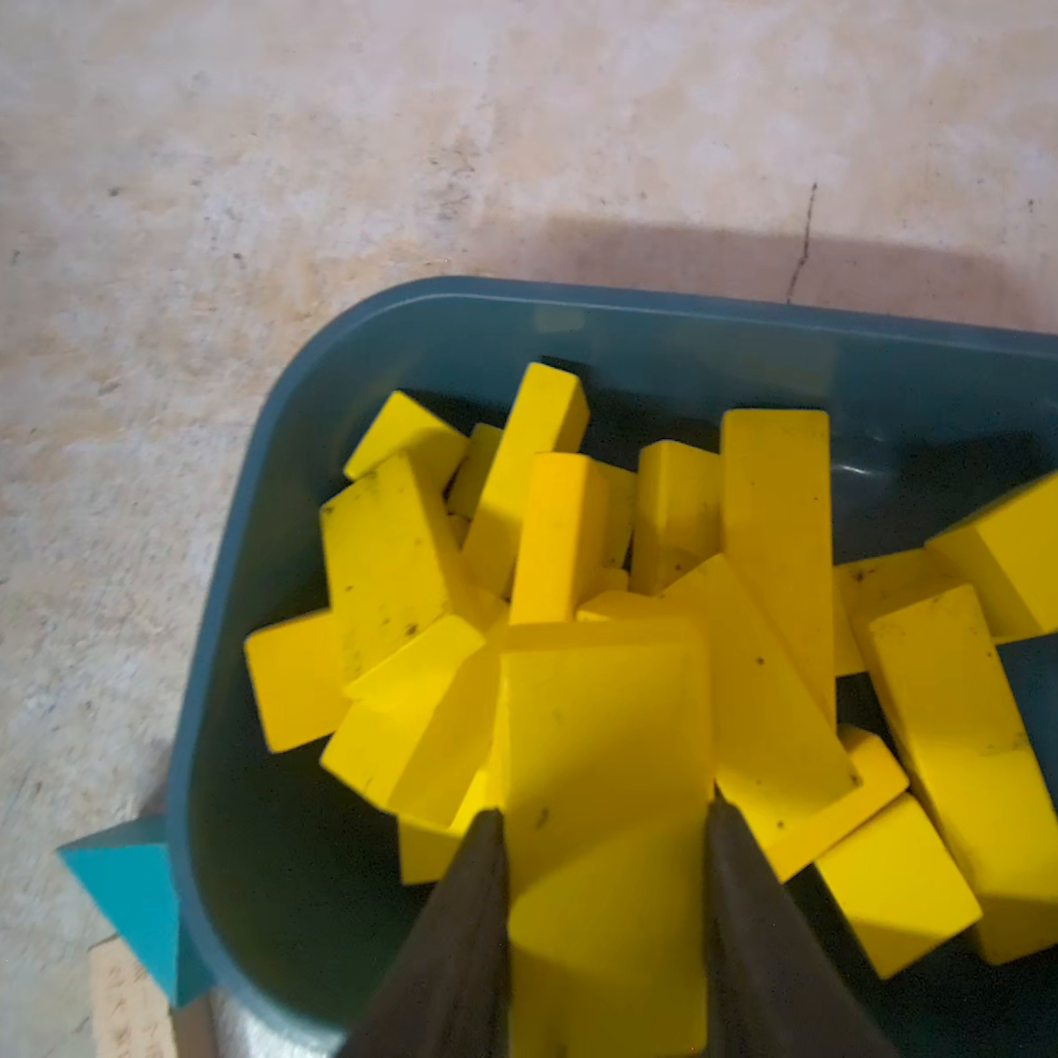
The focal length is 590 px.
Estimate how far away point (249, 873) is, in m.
0.148
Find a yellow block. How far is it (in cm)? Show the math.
Location: (892, 875)
Edge pixels: (845, 917), (949, 854)
Size in the image = √((949 − 845)² + (917 − 854)²) = 122 px
True size ≈ 3.0 cm
Distance = focal length × true size / size in the image = 590 × 3.0 / 122 = 14.5 cm
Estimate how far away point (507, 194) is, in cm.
23.1
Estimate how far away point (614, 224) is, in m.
0.225
